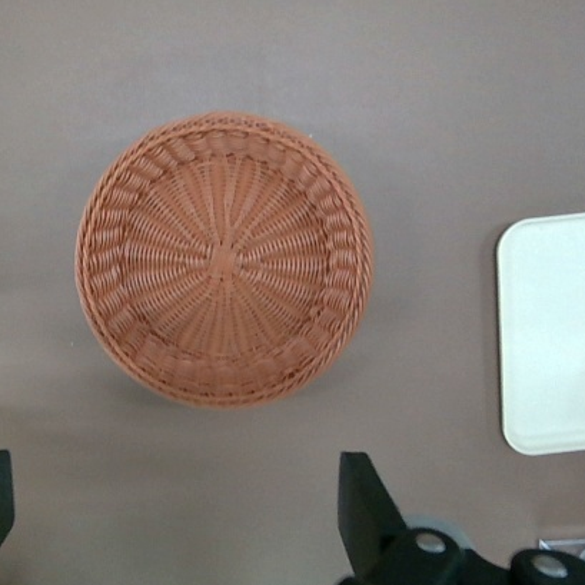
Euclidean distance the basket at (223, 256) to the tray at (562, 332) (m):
0.38
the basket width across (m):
0.29
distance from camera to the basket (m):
0.58
